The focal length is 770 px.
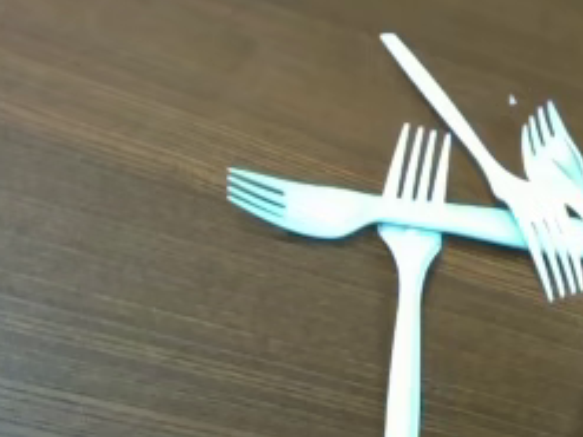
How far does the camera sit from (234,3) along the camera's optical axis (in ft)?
1.270

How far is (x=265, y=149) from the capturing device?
323mm

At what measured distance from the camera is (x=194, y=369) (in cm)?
25.2

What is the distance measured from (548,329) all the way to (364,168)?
102mm

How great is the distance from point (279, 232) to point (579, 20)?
268mm

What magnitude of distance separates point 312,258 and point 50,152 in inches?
4.01

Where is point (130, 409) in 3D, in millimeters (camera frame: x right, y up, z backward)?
(-46, -57, -240)

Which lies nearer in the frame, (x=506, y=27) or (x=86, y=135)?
(x=86, y=135)

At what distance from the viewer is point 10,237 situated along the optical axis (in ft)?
0.903

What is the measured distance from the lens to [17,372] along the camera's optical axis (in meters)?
0.244

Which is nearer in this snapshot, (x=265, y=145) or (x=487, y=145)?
(x=265, y=145)

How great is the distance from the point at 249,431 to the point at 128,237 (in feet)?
0.273

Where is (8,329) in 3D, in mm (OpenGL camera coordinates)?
(-83, -34, -253)

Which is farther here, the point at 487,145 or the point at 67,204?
the point at 487,145

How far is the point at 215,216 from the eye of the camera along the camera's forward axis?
0.970 ft

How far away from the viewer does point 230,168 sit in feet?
1.024

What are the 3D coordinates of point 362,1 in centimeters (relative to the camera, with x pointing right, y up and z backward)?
(3.9, 11.5, -41.2)

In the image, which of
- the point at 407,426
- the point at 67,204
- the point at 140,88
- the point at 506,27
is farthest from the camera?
the point at 506,27

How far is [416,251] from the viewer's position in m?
0.293

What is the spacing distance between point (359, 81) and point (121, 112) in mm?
108

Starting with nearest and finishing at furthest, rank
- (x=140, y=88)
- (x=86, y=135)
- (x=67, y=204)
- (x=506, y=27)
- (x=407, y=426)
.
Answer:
1. (x=407, y=426)
2. (x=67, y=204)
3. (x=86, y=135)
4. (x=140, y=88)
5. (x=506, y=27)

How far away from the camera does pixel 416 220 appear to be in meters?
0.299

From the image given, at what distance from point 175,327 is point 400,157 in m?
0.126
